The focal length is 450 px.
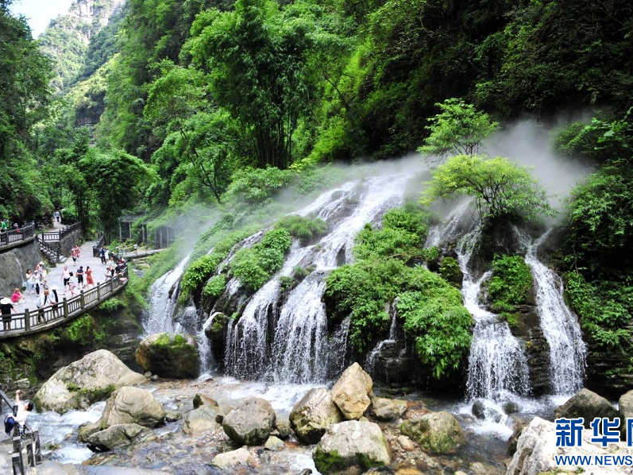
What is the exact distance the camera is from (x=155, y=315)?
23.1m

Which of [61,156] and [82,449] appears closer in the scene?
[82,449]

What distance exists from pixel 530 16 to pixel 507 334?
13721 mm

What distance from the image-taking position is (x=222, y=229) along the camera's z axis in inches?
1036

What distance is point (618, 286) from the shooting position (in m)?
14.4

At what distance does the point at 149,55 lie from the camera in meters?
53.9

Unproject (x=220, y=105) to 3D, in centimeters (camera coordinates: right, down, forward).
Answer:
(-636, -875, 2991)

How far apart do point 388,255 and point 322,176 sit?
11.2m

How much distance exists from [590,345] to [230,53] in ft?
75.8

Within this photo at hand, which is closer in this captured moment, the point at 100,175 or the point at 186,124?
the point at 186,124

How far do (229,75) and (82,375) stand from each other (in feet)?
62.9

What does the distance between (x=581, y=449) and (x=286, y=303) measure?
40.0 feet

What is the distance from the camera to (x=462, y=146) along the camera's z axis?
1957 cm

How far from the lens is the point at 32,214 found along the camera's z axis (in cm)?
3769

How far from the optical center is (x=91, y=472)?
11.1 meters

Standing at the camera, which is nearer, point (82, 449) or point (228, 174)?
point (82, 449)

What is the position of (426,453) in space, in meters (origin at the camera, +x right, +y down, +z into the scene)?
(2.71, 5.29, 11.13)

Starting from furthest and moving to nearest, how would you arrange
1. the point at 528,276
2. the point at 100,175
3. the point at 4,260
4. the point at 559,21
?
the point at 100,175 → the point at 4,260 → the point at 559,21 → the point at 528,276

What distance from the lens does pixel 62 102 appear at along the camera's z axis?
47643 mm

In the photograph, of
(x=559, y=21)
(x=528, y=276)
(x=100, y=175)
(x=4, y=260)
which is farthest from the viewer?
(x=100, y=175)

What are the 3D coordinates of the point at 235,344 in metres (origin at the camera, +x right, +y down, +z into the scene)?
(-3.19, 4.21, 17.82)

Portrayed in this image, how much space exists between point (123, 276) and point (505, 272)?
1899 cm

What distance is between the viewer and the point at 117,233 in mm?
45967
